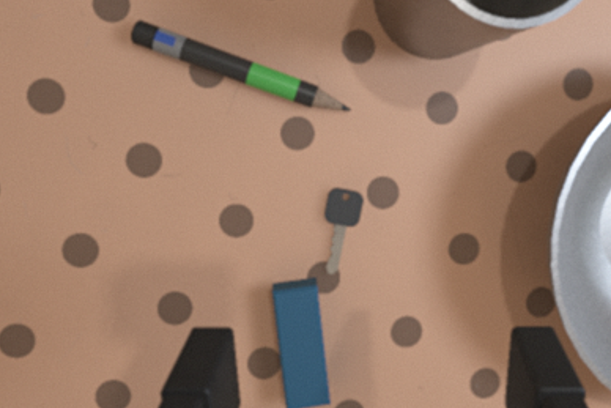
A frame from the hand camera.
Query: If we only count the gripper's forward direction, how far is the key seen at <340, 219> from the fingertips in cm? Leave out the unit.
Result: 15.9
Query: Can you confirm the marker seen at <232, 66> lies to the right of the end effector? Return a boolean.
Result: false
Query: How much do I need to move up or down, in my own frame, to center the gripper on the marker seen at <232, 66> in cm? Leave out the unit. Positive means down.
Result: -4.8
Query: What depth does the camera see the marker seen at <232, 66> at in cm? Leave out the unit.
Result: 28.0
